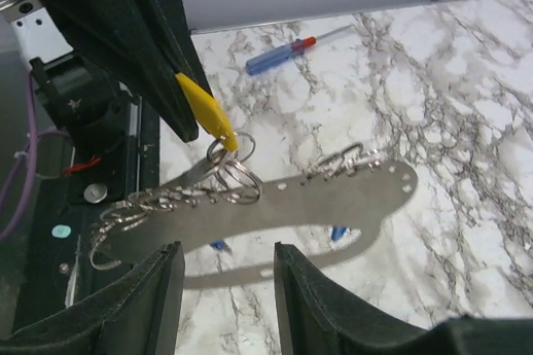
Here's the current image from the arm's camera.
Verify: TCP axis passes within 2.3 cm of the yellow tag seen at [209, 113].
no
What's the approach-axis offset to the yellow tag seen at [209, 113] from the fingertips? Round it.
4 cm
